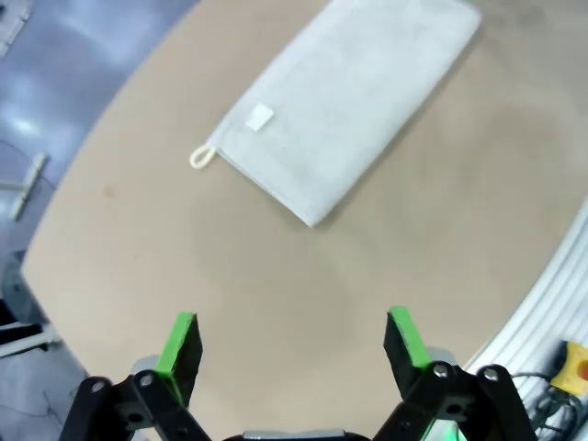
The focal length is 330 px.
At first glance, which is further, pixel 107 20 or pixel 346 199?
pixel 107 20

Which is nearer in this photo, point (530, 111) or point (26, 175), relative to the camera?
point (530, 111)

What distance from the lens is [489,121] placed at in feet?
1.104

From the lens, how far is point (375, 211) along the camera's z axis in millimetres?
359

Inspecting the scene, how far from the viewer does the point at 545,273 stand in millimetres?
439

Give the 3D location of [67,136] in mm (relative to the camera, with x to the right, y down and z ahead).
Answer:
(-1250, -500, 1507)

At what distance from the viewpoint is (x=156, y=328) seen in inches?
15.89

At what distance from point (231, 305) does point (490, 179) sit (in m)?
0.338

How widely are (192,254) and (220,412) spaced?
21.2cm

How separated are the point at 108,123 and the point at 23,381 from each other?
2297mm

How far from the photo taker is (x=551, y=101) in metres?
0.319

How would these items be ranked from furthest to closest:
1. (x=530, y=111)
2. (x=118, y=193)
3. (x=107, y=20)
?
(x=107, y=20)
(x=118, y=193)
(x=530, y=111)

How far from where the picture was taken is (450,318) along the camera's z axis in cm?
34.0

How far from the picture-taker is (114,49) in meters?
1.481

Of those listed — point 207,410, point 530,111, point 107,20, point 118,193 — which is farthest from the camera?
point 107,20

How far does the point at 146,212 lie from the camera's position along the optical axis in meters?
0.410

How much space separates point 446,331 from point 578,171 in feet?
0.891

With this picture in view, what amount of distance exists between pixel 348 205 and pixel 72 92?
1.925 metres

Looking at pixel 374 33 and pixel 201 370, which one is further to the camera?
pixel 201 370

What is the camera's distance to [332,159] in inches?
14.53

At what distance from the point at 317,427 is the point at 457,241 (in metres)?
0.280

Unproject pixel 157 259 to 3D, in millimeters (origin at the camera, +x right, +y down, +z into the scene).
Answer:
(-174, 42, 405)

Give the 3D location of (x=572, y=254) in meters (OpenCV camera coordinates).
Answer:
(0.483, 0.049, 0.429)
